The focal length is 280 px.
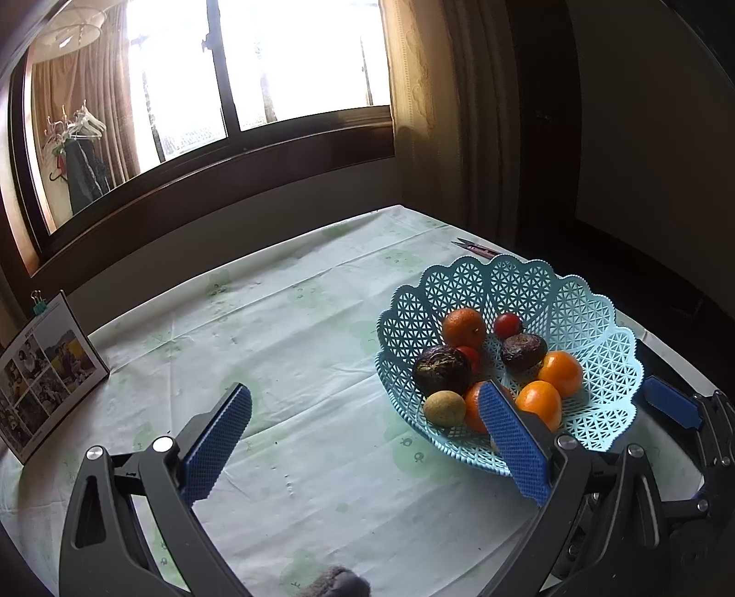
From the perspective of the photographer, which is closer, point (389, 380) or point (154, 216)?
point (389, 380)

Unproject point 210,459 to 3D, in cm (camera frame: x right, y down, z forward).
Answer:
(-4.8, 4.9, 6.9)

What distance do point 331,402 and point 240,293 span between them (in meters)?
0.23

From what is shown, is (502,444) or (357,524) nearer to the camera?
(502,444)

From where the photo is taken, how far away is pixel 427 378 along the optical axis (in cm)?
18.2

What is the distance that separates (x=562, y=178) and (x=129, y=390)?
2214mm

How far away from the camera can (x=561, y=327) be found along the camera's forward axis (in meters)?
0.22

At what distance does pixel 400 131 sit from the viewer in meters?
0.72

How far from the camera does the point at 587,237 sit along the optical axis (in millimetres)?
1669

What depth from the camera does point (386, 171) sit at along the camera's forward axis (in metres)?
0.80

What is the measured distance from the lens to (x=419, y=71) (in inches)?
23.26

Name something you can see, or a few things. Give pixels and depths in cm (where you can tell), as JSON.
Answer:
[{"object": "photo calendar", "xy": [44, 372]}, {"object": "table", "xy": [285, 349], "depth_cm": 27.9}, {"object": "dark-framed window", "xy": [257, 69]}]

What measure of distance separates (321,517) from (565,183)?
218.6 centimetres

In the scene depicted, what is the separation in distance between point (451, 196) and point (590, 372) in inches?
27.92

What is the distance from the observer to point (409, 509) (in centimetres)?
14.5

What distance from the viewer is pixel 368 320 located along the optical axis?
29.8cm

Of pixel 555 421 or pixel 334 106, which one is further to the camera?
pixel 334 106

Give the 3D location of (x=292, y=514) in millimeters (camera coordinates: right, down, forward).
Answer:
(-49, 143, 149)
